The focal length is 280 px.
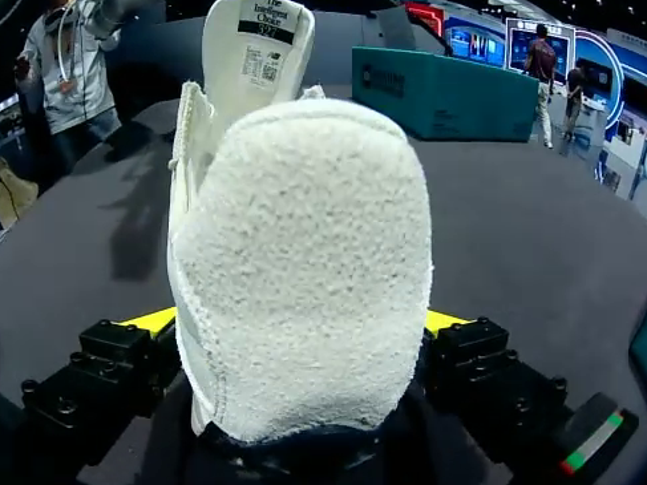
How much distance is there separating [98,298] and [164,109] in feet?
2.340

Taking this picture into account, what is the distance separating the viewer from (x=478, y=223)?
0.779 ft

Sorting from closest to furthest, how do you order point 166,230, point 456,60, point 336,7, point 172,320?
point 172,320
point 166,230
point 456,60
point 336,7

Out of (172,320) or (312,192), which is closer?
(312,192)

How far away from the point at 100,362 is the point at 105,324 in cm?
1.6

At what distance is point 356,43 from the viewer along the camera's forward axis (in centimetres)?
212.7

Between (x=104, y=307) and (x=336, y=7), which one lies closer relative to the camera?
(x=104, y=307)

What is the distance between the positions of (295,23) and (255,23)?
2.3 centimetres

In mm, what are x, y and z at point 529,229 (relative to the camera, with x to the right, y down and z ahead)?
(209, -6, 230)

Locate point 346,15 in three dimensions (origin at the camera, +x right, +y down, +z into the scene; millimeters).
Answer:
(266, -2028, 1941)

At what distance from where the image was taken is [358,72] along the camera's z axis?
593 millimetres

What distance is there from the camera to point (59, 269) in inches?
6.52

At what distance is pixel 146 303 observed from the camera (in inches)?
6.20

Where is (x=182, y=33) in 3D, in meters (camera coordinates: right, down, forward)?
(-1.179, -1.768, 1.698)

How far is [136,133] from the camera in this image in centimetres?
46.4

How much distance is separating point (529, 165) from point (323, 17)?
8.020 ft

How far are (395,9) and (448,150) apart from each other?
0.620 metres

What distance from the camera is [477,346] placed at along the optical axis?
0.070 metres

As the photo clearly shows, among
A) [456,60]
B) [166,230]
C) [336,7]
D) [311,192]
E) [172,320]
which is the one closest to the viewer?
[311,192]

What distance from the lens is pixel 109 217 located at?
23.1 centimetres

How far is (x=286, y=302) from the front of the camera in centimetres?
5.2

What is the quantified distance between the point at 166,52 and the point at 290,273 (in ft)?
8.863

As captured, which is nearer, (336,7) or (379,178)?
(379,178)
